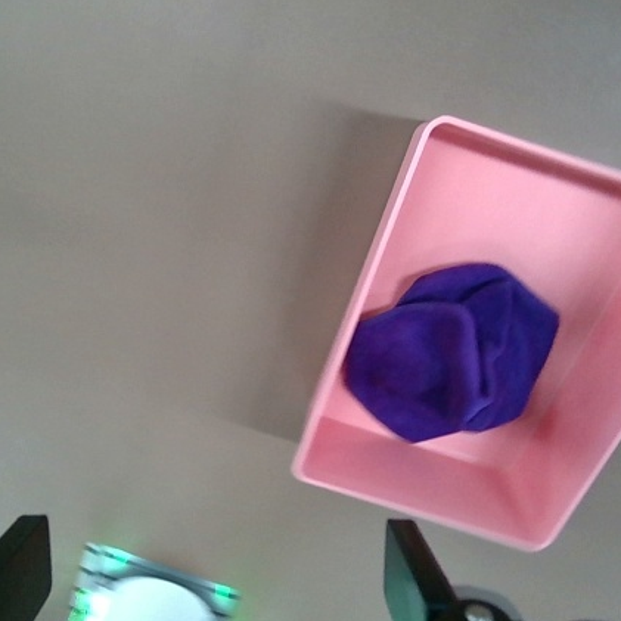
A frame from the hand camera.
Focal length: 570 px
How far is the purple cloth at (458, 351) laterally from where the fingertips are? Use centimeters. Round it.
right by 19

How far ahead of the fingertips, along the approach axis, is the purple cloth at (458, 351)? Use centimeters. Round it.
34

